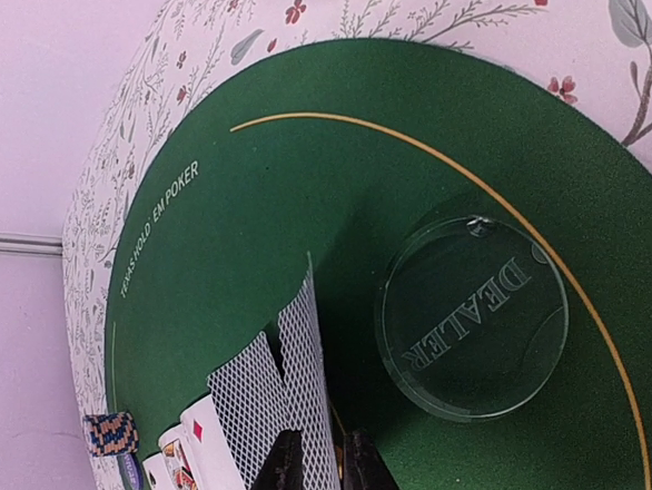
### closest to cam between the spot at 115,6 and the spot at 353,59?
For the spot at 115,6 versus the spot at 353,59, closer to the camera is the spot at 353,59.

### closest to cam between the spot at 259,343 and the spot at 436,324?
For the spot at 259,343 versus the spot at 436,324, closer to the camera is the spot at 436,324.

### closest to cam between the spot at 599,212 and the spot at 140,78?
For the spot at 599,212 versus the spot at 140,78, closer to the camera is the spot at 599,212.

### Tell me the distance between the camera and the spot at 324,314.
The distance from the camera to the spot at 324,314 is 14.7 centimetres.

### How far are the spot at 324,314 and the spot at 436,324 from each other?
The direct distance between the spot at 324,314 and the spot at 436,324 works out to 5.0 centimetres.

